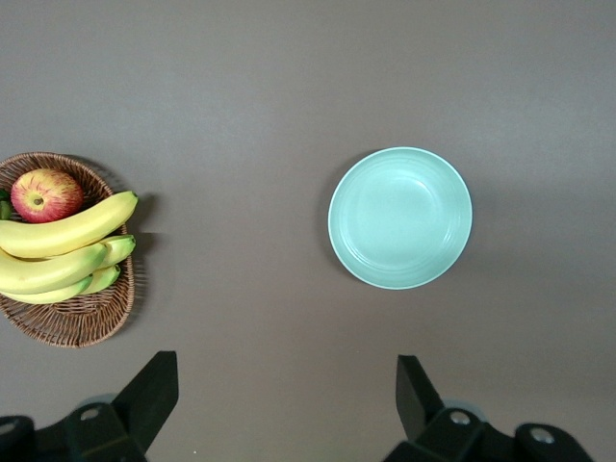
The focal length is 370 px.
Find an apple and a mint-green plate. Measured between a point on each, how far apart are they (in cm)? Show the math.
Apple: at (45, 194), depth ≈ 46.0 cm
Mint-green plate: at (400, 209), depth ≈ 53.2 cm
Offset across the image ≈ 45.8 cm
Depth offset = 53.2 − 46.0 = 7.2 cm
Straight-line distance = √(offset across the image² + depth offset²) = √(45.8² + 7.2²) = 46.4 cm
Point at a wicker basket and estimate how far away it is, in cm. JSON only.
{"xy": [75, 322], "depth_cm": 55.6}
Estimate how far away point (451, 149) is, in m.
0.52
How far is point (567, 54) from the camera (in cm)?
49.4
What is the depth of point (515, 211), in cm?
53.7
